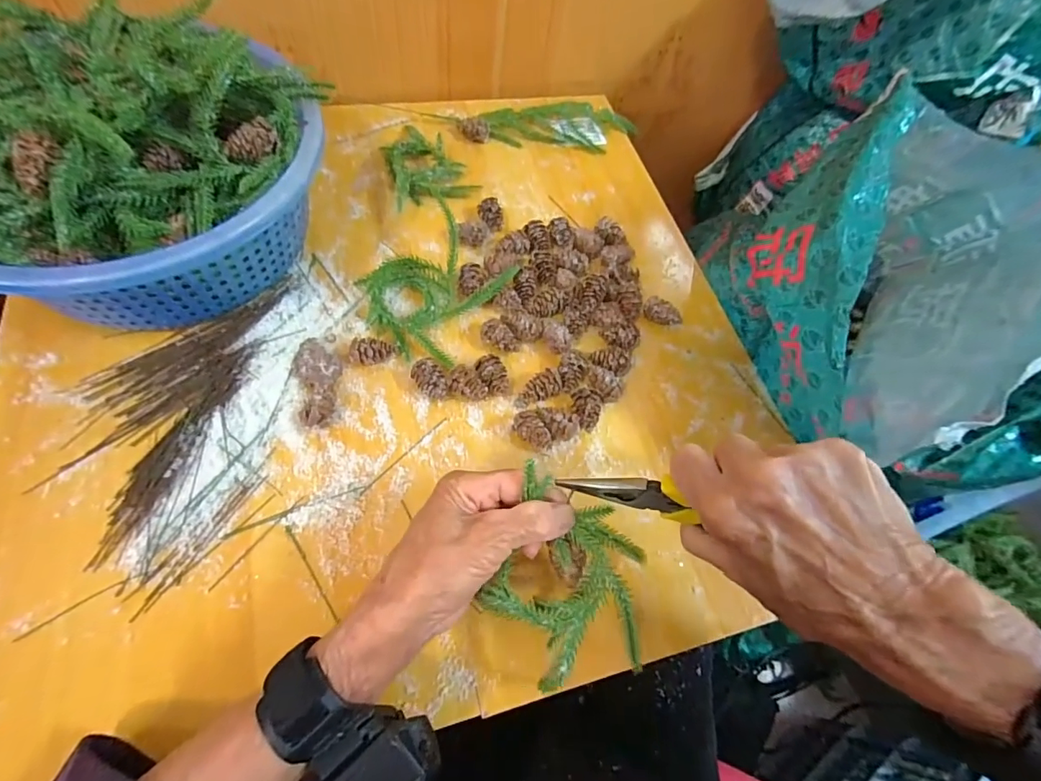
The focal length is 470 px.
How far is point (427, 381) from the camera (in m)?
0.36
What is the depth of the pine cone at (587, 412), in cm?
38.1
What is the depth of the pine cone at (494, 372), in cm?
38.2
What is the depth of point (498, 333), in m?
0.39
